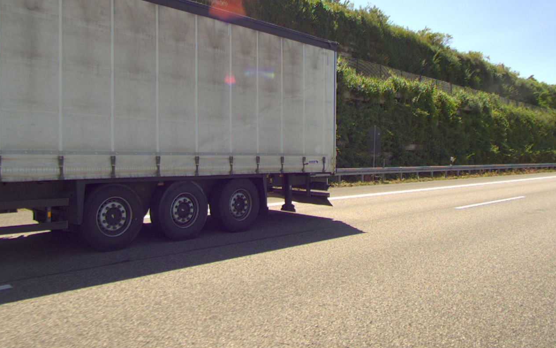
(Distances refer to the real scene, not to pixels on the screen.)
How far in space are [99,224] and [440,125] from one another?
110 feet

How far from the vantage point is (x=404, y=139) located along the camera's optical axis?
31.3 meters

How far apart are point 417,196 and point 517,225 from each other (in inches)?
226

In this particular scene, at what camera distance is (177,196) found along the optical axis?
7.57m

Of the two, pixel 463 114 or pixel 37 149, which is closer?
pixel 37 149

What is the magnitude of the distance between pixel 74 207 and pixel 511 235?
25.7ft

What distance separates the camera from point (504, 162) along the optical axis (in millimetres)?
37031

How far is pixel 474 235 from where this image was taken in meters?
8.53

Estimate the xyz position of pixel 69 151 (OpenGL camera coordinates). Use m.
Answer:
(-2.94, 0.30, -5.90)

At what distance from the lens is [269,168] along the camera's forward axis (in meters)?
8.88

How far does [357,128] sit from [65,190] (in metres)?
22.8

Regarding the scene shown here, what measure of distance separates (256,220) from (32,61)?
4.88 m

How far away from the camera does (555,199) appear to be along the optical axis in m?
15.2

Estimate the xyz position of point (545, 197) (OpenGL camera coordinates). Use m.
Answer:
(8.95, -0.75, -15.95)

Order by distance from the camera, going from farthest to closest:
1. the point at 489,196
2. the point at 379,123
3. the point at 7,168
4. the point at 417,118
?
1. the point at 417,118
2. the point at 379,123
3. the point at 489,196
4. the point at 7,168

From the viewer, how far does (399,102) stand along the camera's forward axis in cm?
3229

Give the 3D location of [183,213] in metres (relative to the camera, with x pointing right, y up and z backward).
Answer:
(-1.63, -0.65, -7.48)

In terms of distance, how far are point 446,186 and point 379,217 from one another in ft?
38.3

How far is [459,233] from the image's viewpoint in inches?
339

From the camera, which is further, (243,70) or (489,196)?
(489,196)

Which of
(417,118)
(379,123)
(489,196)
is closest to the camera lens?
(489,196)

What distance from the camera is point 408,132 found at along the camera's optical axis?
3267cm

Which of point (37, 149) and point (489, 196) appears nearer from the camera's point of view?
point (37, 149)
